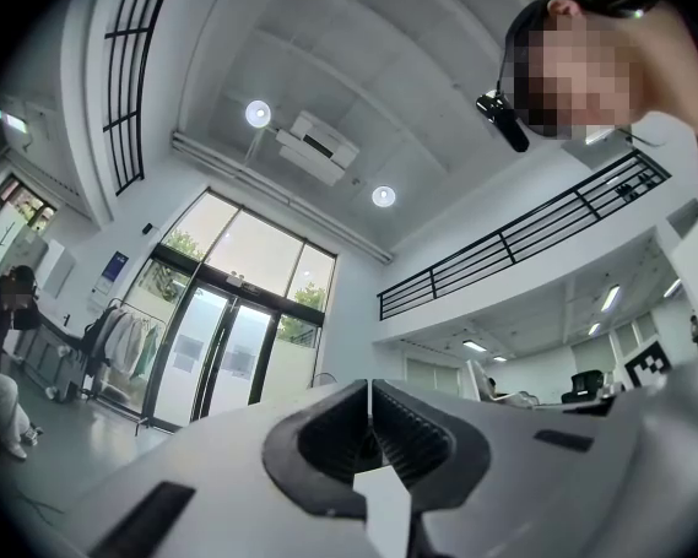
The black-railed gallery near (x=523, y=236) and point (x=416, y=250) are 2.56 m apart.
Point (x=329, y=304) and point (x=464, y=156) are 5.15 m apart.
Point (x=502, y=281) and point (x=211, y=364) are 4.90 m apart.
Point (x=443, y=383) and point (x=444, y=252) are 4.57 m apart.
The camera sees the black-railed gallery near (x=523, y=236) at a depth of 2.47 m.
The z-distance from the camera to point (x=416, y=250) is 4.65 m.
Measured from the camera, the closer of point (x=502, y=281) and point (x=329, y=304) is point (x=502, y=281).
